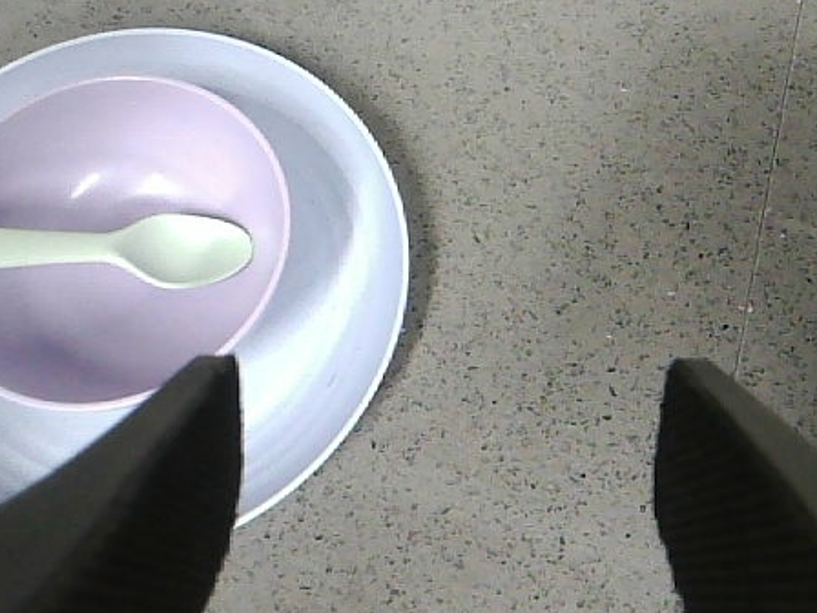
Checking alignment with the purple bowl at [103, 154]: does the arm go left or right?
left
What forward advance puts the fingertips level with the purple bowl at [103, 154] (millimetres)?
280
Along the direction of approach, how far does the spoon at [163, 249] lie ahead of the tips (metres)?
0.247
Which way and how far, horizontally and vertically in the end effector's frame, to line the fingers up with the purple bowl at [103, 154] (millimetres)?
left: 153; down: 55
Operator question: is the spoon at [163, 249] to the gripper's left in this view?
yep
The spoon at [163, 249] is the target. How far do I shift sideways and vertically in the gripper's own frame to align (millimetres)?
left: 121; down: 87
